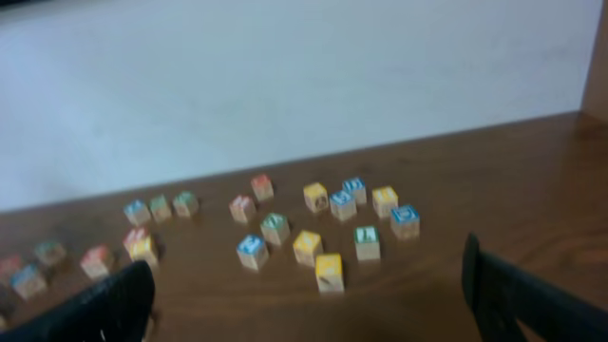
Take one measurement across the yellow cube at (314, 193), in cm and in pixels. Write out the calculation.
Real size: about 4.7 cm
Edge pixels: (313, 183), (318, 211)
Size in the image = sqrt((318 - 313)^2 + (211 - 183)^2) = 28 px
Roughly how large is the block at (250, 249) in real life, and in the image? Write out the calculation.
Real size: about 4.2 cm
Edge pixels: (241, 242), (264, 262)
Size in the image = sqrt((264 - 241)^2 + (262 - 242)^2) = 30 px
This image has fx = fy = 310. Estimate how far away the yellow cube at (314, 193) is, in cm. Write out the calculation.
Distance = focal length * real size / size in the image = 310 * 4.7 / 28 = 52.0 cm
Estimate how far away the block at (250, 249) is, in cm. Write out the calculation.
Distance = focal length * real size / size in the image = 310 * 4.2 / 30 = 43.4 cm
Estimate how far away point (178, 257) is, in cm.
47.5
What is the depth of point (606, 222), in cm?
38.9
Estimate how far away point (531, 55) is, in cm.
57.1
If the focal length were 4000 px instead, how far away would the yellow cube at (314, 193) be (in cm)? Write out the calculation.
Distance = focal length * real size / size in the image = 4000 * 4.7 / 28 = 671.4 cm
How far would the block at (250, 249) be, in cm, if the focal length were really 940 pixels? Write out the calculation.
Distance = focal length * real size / size in the image = 940 * 4.2 / 30 = 131.6 cm
